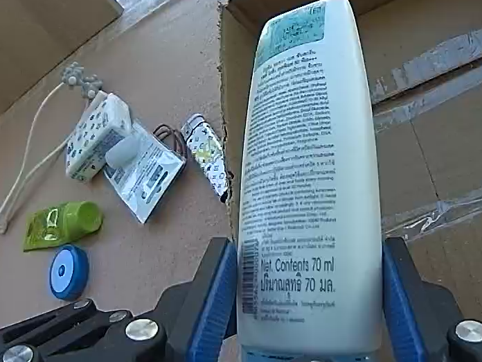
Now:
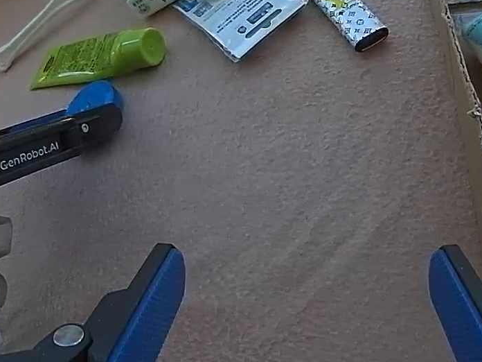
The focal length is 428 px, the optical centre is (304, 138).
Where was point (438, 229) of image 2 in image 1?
hidden
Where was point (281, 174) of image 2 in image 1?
hidden
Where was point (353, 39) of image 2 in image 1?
[219, 192]
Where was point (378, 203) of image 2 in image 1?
hidden
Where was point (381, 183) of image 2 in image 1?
hidden
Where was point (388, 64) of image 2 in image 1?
hidden
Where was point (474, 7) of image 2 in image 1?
hidden
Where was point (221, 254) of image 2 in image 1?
out of view
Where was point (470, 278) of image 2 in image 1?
on the gripper
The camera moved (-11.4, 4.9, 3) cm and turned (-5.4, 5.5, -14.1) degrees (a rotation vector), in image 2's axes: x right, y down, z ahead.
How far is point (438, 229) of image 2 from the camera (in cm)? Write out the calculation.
In image 1: hidden, so can't triangulate
Estimated depth ≈ 18.6 cm
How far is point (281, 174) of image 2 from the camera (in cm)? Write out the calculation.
In image 1: hidden, so can't triangulate
Estimated depth ≈ 22.1 cm
